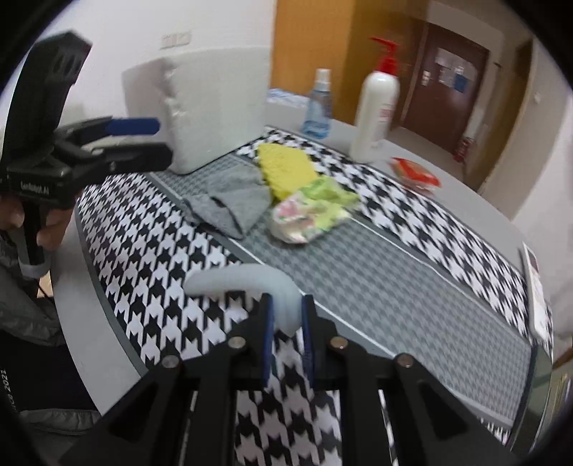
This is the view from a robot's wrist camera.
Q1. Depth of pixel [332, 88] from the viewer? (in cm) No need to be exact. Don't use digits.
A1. one hundred eleven centimetres

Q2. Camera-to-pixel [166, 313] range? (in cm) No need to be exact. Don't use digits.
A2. fourteen centimetres

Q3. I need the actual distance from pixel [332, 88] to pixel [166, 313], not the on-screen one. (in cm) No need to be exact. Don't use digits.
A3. one hundred forty-seven centimetres

